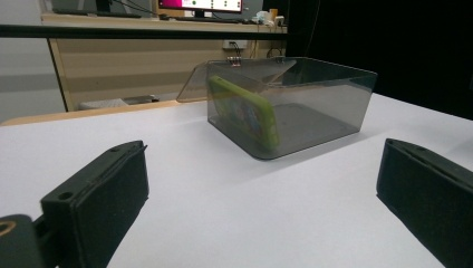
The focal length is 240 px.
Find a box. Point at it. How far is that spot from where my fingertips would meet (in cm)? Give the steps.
Where the fingertips would meet: at (257, 150), depth ≈ 11.4 cm
Box: at (311, 105), depth ≈ 31.3 cm
Ahead = object depth - fingertip depth = 31.3 - 11.4 = 19.9 cm
Right of the fingertips ≈ 8.7 cm
Down from the fingertips ≈ -4.4 cm
Straight-line distance = √(ahead² + right² + down²) = √(19.9² + 8.7² + (-4.4)²) = 22.2 cm
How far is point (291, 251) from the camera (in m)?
0.193
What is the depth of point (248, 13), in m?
2.425
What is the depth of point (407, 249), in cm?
20.1
